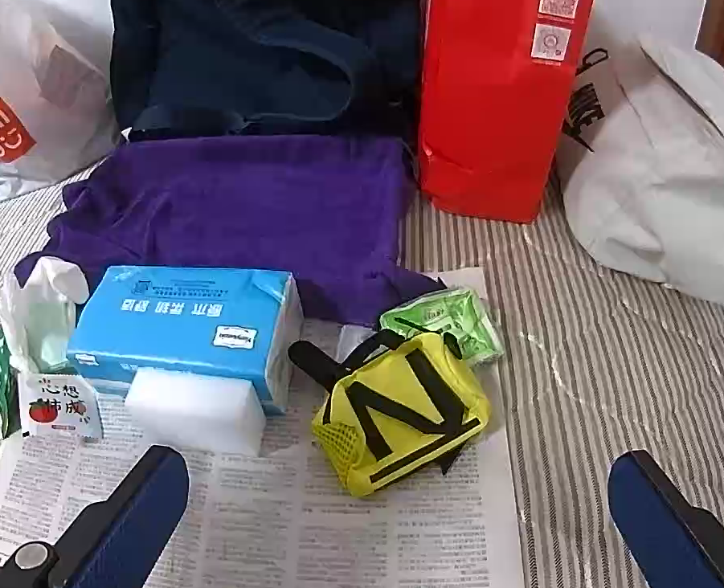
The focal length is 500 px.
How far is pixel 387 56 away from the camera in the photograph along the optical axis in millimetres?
476

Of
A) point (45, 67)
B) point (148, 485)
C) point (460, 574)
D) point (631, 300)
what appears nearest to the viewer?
point (148, 485)

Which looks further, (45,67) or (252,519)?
(45,67)

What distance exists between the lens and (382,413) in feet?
0.980

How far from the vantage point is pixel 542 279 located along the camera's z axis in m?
0.401

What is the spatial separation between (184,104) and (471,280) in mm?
376

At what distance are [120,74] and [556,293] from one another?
557 mm

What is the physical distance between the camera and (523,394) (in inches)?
12.94

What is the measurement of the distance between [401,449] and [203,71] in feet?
1.589

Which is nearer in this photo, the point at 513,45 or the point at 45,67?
the point at 513,45

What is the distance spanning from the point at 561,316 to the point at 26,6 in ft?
2.188

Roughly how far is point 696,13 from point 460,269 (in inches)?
20.08

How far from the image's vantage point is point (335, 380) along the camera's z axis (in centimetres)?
30.5

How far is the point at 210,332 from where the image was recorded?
0.991 ft

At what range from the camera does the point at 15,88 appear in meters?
0.419

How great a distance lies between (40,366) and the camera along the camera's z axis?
339 millimetres

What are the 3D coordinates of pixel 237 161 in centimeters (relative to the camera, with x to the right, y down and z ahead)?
(-13.6, -14.2, 51.0)

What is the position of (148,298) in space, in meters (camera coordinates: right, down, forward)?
(-0.149, 0.002, 0.322)

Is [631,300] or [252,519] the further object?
[631,300]

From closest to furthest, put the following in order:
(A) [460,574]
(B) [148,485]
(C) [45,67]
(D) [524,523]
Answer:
(B) [148,485], (A) [460,574], (D) [524,523], (C) [45,67]

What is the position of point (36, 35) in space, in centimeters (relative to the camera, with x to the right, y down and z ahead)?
(-38.3, -29.9, 42.3)

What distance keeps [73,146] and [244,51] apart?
0.809 ft

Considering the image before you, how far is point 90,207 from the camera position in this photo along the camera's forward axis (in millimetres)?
458
